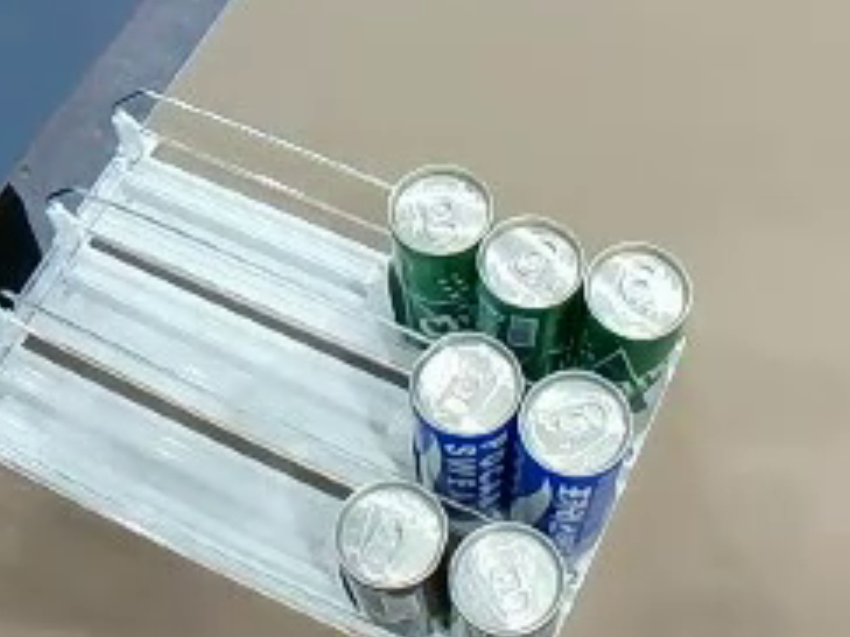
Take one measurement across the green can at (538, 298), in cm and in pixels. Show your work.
Actual span ≈ 4.6 cm
Edge pixels: (481, 296), (579, 301)
Span in pixels = √((579 - 481)² + (301 - 296)²) = 98 px
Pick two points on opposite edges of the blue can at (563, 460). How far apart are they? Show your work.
Actual span ≈ 4.6 cm
Edge pixels: (520, 448), (618, 476)
Span in pixels = √((618 - 520)² + (476 - 448)²) = 102 px
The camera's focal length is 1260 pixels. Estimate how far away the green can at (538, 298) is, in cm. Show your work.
Depth = focal length · actual span / span in pixels = 1260 · 4.6 / 98 = 59.1 cm
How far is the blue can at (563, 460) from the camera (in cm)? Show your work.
Depth = focal length · actual span / span in pixels = 1260 · 4.6 / 102 = 56.8 cm
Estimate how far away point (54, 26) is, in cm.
51.0
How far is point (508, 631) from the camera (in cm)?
53.7
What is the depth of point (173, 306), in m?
0.747
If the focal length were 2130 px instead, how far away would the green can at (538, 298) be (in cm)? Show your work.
Depth = focal length · actual span / span in pixels = 2130 · 4.6 / 98 = 100.0 cm
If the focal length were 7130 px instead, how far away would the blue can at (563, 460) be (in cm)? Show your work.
Depth = focal length · actual span / span in pixels = 7130 · 4.6 / 102 = 321.5 cm
